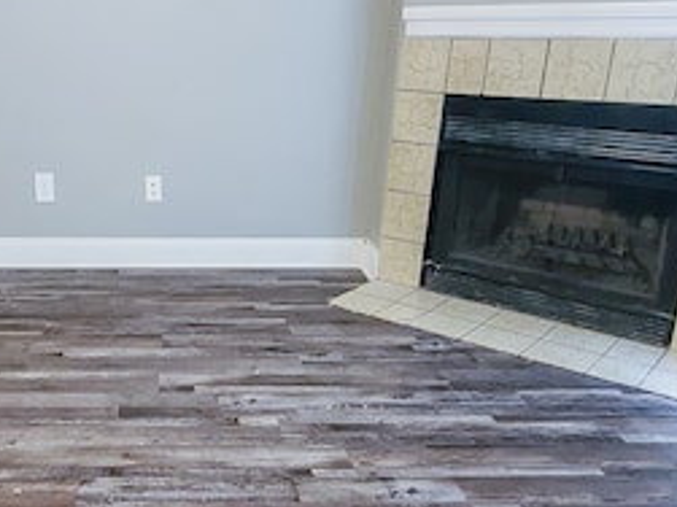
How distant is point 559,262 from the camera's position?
2.98 m

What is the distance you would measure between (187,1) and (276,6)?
0.37 meters

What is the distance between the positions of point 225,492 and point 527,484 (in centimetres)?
72

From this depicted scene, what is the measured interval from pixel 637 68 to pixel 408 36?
0.82 metres

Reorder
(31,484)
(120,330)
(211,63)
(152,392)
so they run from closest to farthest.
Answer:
(31,484) < (152,392) < (120,330) < (211,63)

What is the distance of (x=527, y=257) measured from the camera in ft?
9.95

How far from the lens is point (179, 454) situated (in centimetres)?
178

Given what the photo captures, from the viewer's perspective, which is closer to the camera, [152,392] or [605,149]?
[152,392]

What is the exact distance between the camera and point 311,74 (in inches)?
125

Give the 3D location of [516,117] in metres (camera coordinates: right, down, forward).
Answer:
(0.61, -0.49, 2.90)

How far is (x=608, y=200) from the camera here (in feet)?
9.43

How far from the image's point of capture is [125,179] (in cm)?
310

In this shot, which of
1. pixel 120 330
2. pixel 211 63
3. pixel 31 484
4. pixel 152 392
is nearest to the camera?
pixel 31 484

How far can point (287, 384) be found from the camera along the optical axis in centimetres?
223

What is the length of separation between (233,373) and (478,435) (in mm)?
730

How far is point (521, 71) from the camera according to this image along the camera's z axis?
286 cm

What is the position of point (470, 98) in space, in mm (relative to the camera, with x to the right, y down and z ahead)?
(460, -582, 2962)

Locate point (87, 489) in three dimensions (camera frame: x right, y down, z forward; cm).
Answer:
(-58, 55, 158)

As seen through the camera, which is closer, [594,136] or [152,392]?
[152,392]

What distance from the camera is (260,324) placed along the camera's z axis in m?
2.69

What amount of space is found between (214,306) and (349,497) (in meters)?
1.29

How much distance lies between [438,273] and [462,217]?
0.25m

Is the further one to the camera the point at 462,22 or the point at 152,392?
the point at 462,22
